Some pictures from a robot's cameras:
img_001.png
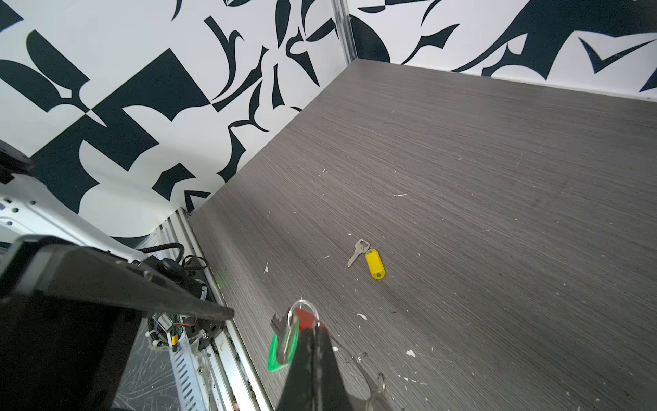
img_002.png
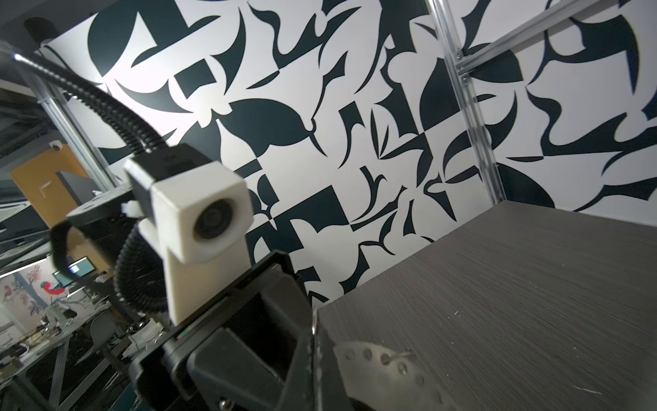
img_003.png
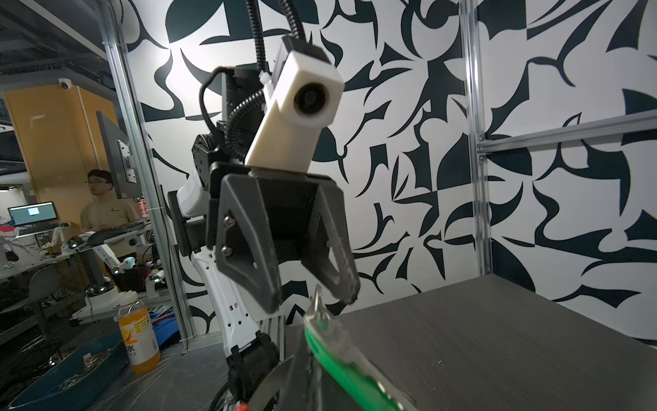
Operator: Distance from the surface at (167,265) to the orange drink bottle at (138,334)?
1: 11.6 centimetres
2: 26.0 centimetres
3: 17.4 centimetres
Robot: 3
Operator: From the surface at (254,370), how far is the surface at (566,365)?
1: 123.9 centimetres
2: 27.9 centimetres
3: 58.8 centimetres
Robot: 3
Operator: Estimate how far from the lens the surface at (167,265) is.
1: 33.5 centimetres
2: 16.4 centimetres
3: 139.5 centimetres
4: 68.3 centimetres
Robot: 4
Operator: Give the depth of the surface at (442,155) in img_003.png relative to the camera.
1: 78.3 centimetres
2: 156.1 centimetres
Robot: 1
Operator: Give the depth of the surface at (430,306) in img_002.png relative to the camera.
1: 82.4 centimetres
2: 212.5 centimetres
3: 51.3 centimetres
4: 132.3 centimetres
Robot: 3
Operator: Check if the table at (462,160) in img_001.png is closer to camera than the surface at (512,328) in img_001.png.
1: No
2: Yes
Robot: 1
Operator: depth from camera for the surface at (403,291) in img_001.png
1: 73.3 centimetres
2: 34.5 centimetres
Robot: 2
